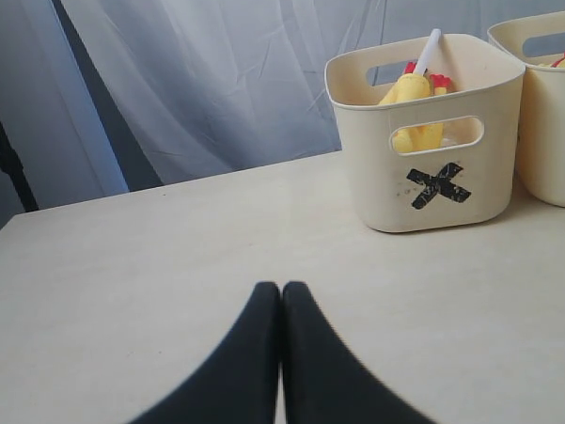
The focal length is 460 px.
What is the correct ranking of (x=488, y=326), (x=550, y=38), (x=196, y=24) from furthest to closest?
(x=196, y=24) > (x=550, y=38) > (x=488, y=326)

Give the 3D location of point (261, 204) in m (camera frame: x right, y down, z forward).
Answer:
(-0.027, -0.010, 0.593)

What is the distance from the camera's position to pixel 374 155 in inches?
16.95

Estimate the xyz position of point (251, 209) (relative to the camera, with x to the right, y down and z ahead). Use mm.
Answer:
(-40, -4, 588)

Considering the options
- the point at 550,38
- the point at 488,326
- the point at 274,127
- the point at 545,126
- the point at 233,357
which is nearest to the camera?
the point at 233,357

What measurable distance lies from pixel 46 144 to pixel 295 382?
1.07 meters

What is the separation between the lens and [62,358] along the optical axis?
0.42 m

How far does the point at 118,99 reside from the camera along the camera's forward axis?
904 mm

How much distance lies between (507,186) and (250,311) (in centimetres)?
42.6

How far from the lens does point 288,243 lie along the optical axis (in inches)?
19.91

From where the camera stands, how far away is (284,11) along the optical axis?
2.383 ft

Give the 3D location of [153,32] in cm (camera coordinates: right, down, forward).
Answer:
(-22.1, -30.9, 78.4)

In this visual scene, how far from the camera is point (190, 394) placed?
7.0 centimetres

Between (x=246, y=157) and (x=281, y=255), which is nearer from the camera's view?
(x=281, y=255)

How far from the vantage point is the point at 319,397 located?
0.229 ft

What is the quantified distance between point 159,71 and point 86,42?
0.15m

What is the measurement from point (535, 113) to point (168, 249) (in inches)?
15.98

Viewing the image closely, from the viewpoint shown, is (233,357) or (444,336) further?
(444,336)

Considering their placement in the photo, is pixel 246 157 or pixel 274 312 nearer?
pixel 274 312

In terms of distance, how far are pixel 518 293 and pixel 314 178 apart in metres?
0.31

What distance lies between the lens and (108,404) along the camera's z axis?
0.36 metres

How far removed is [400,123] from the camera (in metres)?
0.40

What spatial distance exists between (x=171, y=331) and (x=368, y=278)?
185 millimetres
